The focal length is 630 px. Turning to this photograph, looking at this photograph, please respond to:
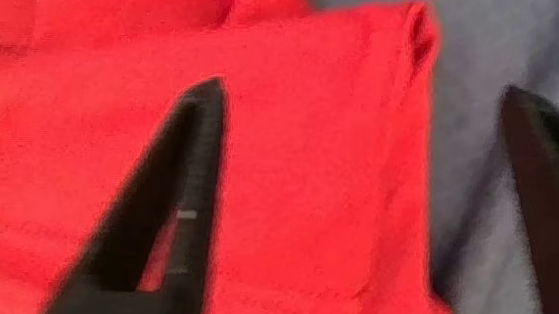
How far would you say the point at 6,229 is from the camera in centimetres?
20.4

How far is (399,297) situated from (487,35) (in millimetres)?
88

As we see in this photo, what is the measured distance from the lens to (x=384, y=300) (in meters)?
0.20

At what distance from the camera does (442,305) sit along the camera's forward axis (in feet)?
0.67

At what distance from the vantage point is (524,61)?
19.6 centimetres

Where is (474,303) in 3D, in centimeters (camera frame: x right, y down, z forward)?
(6.3, 4.7, 20.4)

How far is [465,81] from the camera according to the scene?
201mm

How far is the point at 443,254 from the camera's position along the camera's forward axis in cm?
20.6

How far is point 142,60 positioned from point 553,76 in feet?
0.41

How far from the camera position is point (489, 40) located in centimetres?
19.8

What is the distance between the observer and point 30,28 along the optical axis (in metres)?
0.21

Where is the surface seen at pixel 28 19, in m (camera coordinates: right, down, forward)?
(-0.085, -0.047, 0.216)

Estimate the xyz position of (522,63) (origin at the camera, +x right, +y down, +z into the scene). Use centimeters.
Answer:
(7.7, -3.0, 19.6)

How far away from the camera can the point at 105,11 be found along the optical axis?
0.20m
